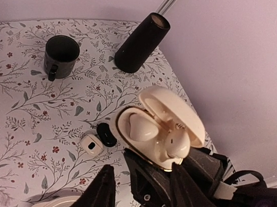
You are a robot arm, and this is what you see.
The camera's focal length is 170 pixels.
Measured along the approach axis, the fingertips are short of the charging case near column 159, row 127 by 1.9 centimetres.
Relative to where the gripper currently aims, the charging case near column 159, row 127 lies 1.0 centimetres to the right and 1.9 centimetres up.
